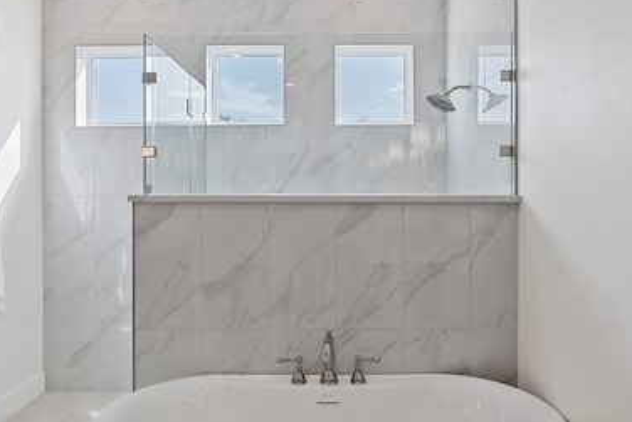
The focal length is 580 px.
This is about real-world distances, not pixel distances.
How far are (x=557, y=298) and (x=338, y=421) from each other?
1037mm

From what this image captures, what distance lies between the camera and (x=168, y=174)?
8.87 ft

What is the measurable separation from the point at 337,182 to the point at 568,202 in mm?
1062

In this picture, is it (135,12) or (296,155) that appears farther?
(135,12)

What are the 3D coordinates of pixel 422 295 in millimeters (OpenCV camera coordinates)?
(474, 369, 2586)

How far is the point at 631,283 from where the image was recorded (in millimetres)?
1552

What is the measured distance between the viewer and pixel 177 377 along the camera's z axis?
8.60 ft

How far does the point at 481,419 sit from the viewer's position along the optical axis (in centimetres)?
241

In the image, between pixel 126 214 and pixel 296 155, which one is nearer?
pixel 296 155

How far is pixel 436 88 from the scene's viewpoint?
2847mm

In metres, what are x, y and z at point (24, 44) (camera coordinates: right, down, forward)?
(-1.86, -1.07, 3.69)

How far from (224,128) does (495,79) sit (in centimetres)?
132

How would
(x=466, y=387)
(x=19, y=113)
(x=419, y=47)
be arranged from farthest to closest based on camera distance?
(x=19, y=113) > (x=419, y=47) > (x=466, y=387)

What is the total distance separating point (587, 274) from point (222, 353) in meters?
1.55

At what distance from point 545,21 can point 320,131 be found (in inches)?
45.1

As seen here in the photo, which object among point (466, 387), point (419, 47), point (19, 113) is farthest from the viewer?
point (19, 113)

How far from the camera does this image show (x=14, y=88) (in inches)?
141

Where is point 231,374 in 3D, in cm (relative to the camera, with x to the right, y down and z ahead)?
(-37, 71, 261)

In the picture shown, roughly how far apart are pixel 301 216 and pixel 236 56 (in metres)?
0.91

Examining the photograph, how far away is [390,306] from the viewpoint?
2.59 meters

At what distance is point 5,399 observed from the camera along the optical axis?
138 inches

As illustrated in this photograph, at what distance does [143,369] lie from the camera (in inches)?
103
